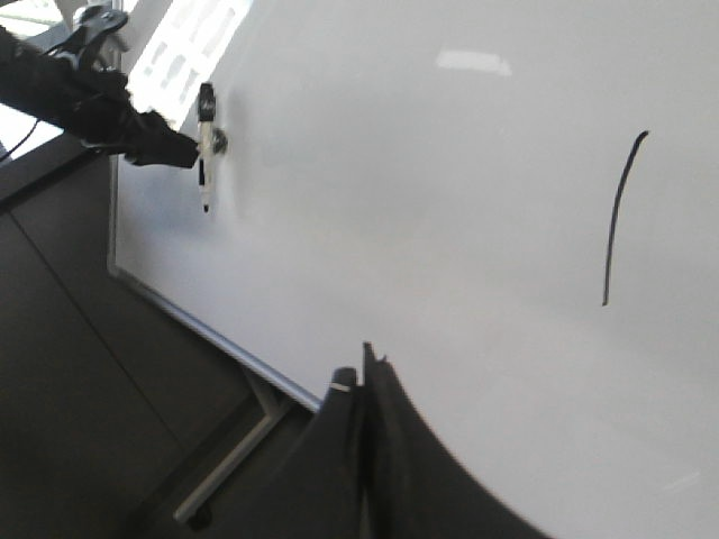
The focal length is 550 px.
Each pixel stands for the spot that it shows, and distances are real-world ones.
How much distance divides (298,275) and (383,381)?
479 millimetres

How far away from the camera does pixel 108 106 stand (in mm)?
502

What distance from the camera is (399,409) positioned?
92 mm

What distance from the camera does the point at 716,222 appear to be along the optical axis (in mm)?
327

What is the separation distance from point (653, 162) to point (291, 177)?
0.33 m

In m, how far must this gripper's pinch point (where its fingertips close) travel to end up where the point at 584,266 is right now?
0.31

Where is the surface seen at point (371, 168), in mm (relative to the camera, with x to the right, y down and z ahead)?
(14, -79, 497)

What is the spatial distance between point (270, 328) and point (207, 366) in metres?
0.66

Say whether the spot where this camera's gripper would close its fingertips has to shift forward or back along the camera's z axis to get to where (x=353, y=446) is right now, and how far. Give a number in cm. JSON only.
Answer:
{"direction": "back", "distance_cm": 3.4}

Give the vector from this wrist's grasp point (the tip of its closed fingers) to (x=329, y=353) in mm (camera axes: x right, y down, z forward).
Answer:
(-30, 67, 447)

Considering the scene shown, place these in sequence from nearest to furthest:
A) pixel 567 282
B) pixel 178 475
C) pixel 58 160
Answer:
1. pixel 567 282
2. pixel 58 160
3. pixel 178 475

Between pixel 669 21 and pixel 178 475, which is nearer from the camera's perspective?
pixel 669 21

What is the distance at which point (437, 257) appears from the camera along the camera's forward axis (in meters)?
0.46

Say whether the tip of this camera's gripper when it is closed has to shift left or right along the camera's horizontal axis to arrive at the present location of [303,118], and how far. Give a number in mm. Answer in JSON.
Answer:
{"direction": "left", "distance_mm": 54}

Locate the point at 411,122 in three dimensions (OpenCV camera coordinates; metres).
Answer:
(0.047, -0.112, 0.463)

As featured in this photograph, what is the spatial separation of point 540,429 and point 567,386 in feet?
0.14

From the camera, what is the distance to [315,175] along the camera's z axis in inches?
21.39

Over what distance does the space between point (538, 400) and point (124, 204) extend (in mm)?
612

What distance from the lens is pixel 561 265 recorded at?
1.285 ft

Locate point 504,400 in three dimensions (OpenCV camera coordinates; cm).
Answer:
(11.7, 11.3, 43.7)

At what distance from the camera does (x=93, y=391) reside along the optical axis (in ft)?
3.35

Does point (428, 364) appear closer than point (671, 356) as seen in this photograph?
No

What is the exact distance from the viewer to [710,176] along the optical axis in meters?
0.33

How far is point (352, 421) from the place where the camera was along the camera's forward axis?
8.9 centimetres

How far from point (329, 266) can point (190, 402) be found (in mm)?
813

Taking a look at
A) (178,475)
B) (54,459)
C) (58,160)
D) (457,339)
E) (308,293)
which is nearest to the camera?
(457,339)

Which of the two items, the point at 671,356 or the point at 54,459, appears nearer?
the point at 671,356
